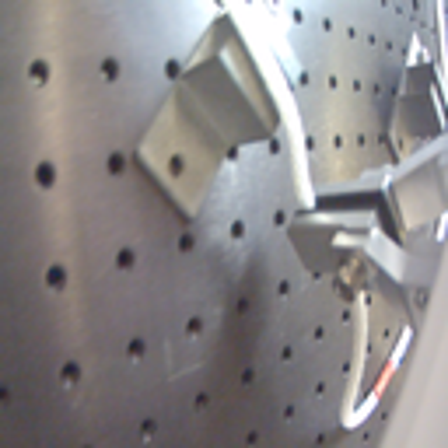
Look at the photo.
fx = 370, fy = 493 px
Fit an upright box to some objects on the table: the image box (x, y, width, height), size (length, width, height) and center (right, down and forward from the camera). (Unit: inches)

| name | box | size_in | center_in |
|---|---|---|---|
| metal angle bracket | [136, 14, 144, 206] | [2.1, 1.1, 1.1] | [-0.1, -1.2, 4.9] |

